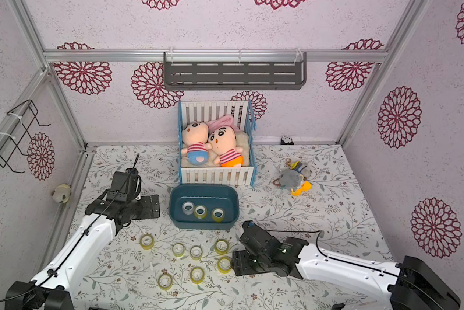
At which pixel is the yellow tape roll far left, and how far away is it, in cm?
(147, 241), 94.5 cm
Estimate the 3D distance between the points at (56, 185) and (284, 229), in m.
0.877
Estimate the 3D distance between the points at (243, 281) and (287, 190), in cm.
39.7
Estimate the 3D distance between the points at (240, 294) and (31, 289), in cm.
60.0
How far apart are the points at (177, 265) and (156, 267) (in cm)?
6.8
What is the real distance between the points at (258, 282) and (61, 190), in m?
0.791
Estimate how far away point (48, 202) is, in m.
1.017
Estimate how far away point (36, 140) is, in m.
0.949
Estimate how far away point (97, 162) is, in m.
1.175
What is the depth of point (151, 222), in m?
0.996
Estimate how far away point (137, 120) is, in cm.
118.9
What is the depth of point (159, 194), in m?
1.072
